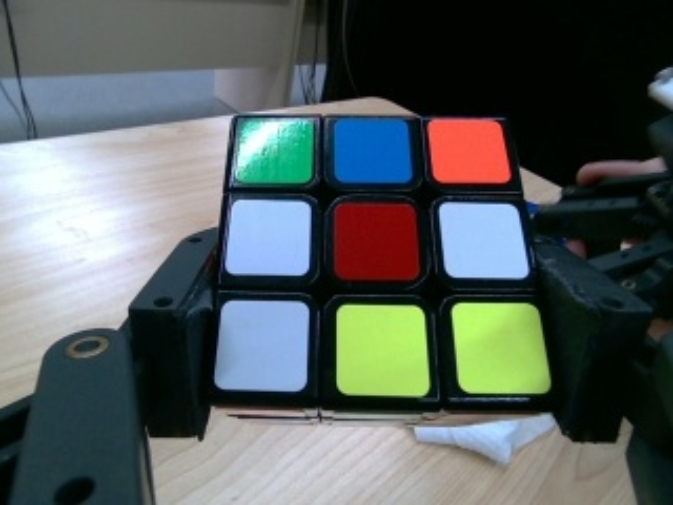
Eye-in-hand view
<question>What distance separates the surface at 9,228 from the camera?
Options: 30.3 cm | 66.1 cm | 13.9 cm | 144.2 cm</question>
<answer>30.3 cm</answer>
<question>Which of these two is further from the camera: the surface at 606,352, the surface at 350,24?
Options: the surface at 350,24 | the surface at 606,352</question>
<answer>the surface at 350,24</answer>
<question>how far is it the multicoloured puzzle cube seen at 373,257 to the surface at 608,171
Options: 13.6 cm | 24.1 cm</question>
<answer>24.1 cm</answer>
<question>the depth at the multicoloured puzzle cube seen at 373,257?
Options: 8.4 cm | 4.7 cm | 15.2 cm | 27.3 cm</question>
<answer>8.4 cm</answer>
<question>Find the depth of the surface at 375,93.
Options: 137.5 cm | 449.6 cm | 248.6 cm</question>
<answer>137.5 cm</answer>
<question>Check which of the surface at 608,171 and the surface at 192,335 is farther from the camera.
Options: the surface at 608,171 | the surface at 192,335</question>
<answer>the surface at 608,171</answer>
